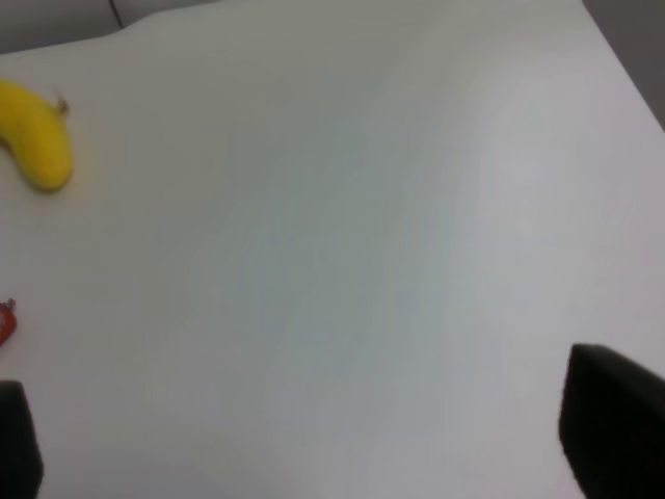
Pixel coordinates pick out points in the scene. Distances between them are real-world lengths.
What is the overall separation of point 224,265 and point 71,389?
0.125 meters

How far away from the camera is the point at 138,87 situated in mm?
551

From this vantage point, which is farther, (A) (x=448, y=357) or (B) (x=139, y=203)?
(B) (x=139, y=203)

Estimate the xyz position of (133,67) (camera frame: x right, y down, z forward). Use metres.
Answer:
(-0.181, -0.172, 0.566)

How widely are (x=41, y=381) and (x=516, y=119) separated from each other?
0.388 metres

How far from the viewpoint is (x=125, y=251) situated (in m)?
0.458

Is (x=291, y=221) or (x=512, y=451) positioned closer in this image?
(x=512, y=451)

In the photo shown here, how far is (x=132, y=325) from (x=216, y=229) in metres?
0.090

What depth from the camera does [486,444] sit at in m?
0.366

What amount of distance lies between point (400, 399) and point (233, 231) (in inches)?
6.81

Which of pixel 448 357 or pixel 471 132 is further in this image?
pixel 471 132

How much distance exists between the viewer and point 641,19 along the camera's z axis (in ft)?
1.916

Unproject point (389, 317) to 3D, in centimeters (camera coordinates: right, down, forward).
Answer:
(3.3, 3.6, 41.4)

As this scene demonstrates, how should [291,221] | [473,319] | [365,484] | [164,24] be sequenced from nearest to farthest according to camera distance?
[365,484]
[473,319]
[291,221]
[164,24]

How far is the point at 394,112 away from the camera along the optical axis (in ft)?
1.685

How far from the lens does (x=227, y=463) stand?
0.371 m

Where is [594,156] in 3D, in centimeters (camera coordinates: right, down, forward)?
(18.9, -7.8, 47.5)

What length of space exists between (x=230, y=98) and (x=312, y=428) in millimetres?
293

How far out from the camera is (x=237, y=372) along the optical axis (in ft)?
1.315

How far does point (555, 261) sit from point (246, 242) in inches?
8.36

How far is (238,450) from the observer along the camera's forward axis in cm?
37.4

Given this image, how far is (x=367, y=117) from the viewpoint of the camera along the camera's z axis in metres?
0.512

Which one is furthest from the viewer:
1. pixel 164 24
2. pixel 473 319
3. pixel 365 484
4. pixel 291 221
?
pixel 164 24
